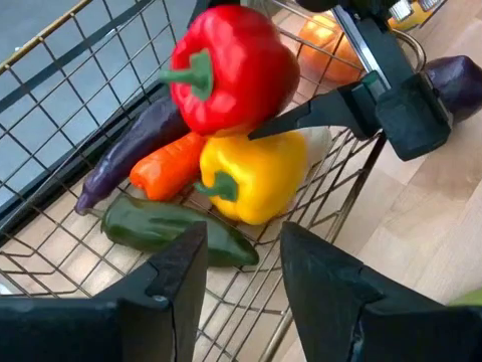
In gripper-forward terms, how far away is the yellow pepper at (253, 176) from the tips? Answer: 12.4 centimeters.
In gripper-forward terms, how far away is the dark eggplant from the tips? Answer: 18.3 centimeters.
In gripper-forward terms, how far away is the long green pepper at (173, 226) from the tips? Answer: 12.8 centimeters.
In gripper-forward terms, how far away is the carrot from the tips? Answer: 16.6 centimeters.
Which way is the yellow pepper at (253, 176) from the gripper, left or right? Answer: Right.
